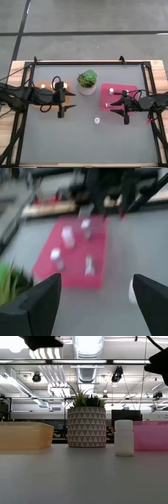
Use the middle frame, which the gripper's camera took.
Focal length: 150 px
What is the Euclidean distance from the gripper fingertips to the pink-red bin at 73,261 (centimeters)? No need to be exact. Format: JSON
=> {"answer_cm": 36}
